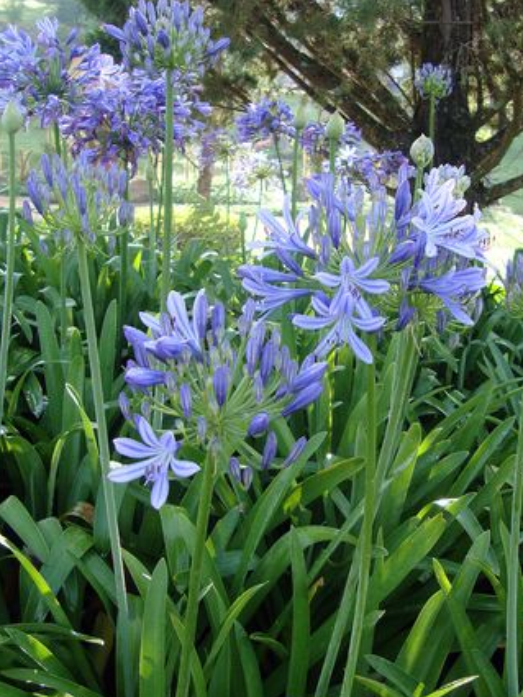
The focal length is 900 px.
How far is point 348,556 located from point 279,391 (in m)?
1.00

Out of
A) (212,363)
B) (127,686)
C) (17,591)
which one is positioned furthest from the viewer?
(17,591)

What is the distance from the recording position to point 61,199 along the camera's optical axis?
1719 millimetres

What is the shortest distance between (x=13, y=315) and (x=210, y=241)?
4326 mm

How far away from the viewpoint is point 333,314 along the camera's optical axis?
1.18m

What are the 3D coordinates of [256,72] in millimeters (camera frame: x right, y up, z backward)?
(-46, 2865, -9500)

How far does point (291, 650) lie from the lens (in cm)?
176

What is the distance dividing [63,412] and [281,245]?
138 centimetres

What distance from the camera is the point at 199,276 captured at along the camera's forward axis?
3838mm

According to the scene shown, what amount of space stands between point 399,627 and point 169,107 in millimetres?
1333

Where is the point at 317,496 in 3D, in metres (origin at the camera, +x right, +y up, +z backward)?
(0.13, -0.35, -2.13)

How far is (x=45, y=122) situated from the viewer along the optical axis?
269 cm

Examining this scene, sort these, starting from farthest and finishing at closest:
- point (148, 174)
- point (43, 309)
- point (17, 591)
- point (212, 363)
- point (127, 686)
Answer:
point (148, 174), point (43, 309), point (17, 591), point (127, 686), point (212, 363)

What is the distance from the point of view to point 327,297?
1.30 m

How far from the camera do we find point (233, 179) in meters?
6.36

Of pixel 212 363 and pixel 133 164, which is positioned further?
pixel 133 164

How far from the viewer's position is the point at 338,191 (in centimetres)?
131

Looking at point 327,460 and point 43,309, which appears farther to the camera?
point 43,309

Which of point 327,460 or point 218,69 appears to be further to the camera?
point 218,69

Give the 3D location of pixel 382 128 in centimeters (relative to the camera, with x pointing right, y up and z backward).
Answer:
(127, 228, -941)

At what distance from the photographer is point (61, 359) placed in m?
2.61

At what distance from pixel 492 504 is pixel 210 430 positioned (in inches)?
45.2

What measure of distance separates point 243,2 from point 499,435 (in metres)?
6.78
